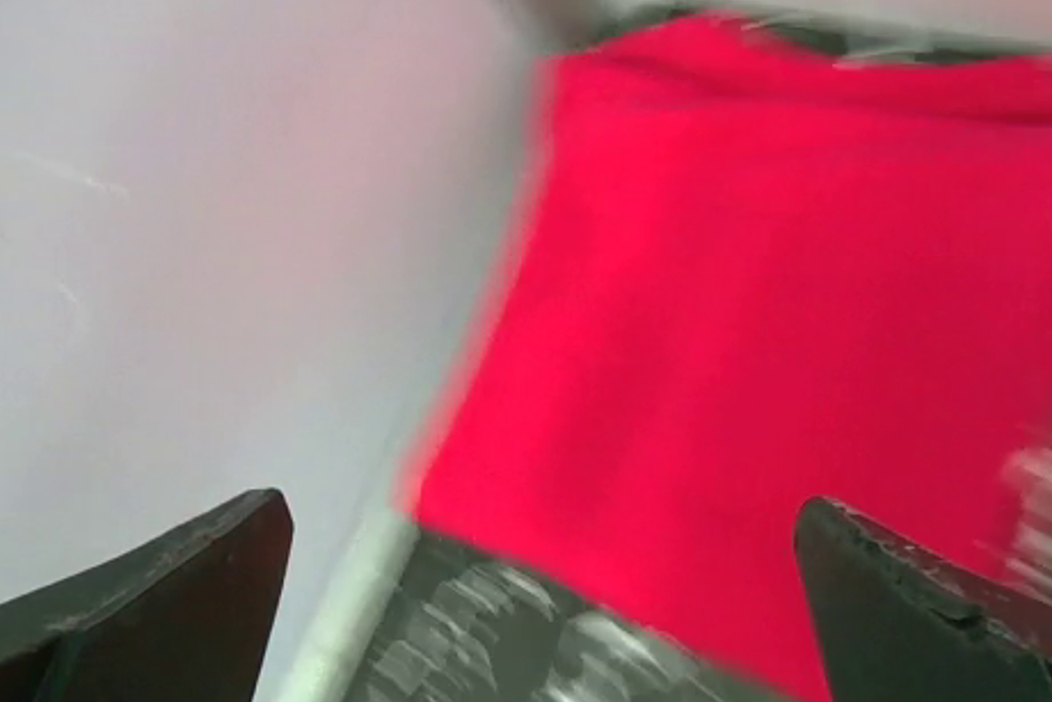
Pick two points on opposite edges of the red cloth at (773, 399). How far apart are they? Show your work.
Actual size ~ 24.4 cm
Opposite edges: (663, 632), (933, 67)
Size in the image = sqrt((933 - 663)**2 + (632 - 67)**2) = 626 px
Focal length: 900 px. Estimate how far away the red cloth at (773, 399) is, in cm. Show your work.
Depth = focal length * actual size / size in the image = 900 * 24.4 / 626 = 35.1 cm
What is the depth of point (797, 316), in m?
0.346
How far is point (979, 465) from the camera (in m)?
0.304
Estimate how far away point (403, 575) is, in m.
0.396
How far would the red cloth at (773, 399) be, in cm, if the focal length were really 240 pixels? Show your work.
Depth = focal length * actual size / size in the image = 240 * 24.4 / 626 = 9.4 cm
